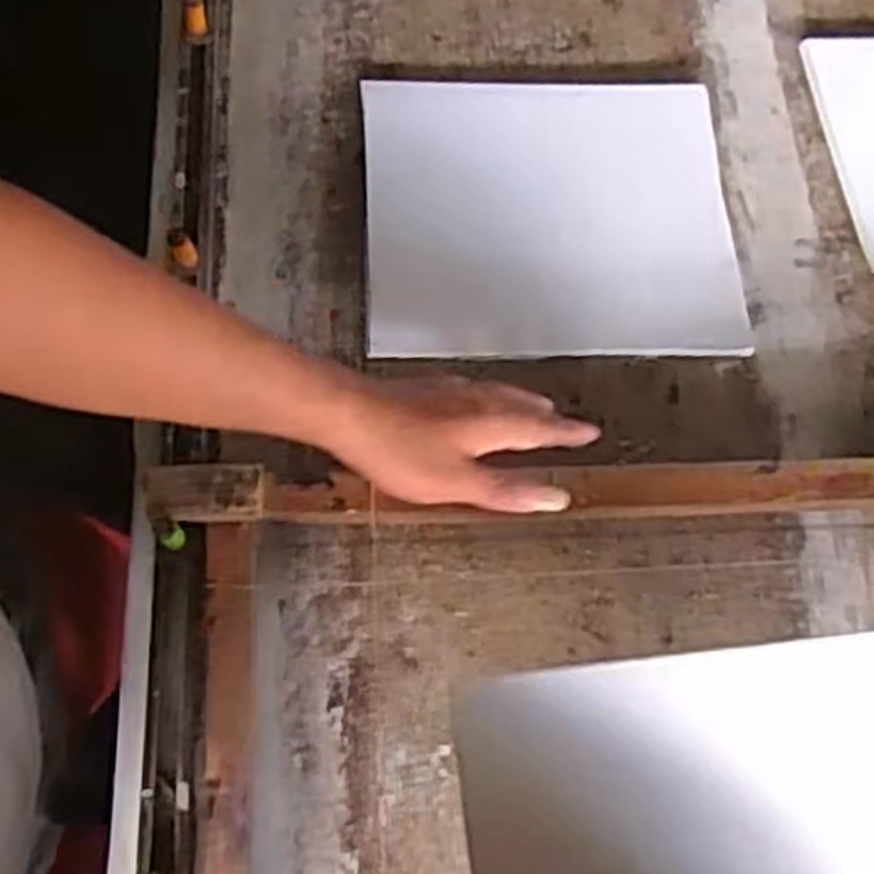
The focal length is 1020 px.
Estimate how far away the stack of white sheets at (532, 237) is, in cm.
76.8
